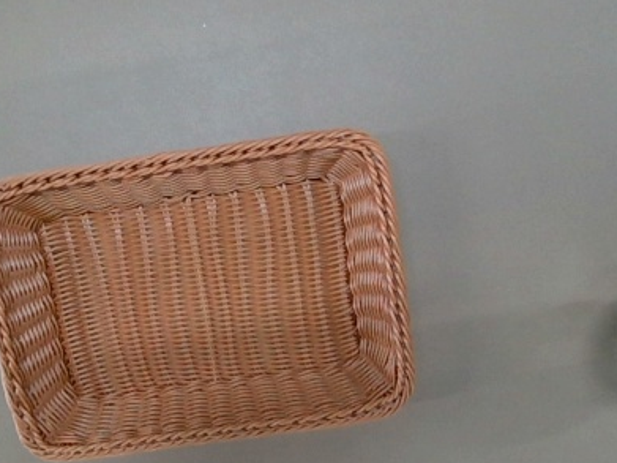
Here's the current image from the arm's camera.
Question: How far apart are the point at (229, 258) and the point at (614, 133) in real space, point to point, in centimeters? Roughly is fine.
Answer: That's roughly 36 cm.

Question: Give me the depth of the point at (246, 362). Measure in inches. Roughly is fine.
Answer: Roughly 22 in from the viewpoint.

